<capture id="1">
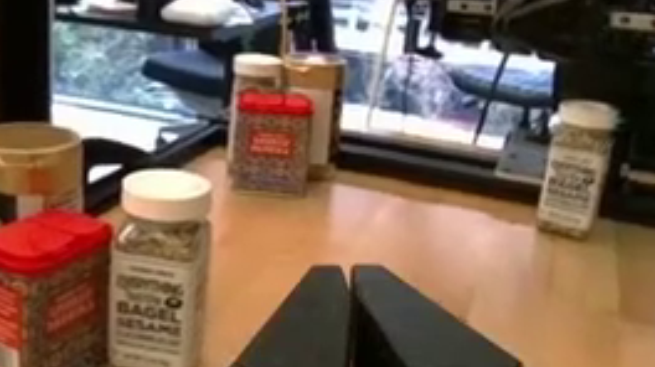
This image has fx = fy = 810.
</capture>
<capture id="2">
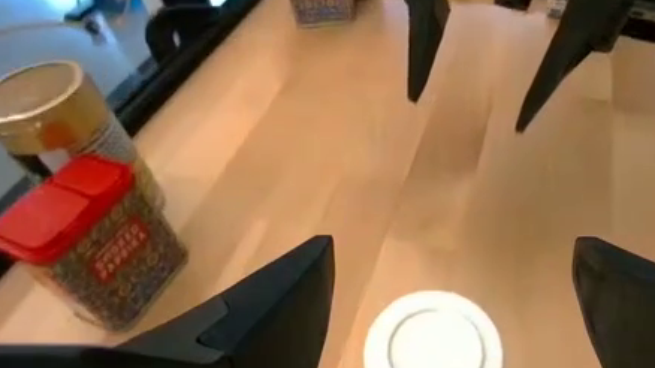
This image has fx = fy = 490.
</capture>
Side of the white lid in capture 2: right.
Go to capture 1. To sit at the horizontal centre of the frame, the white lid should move right.
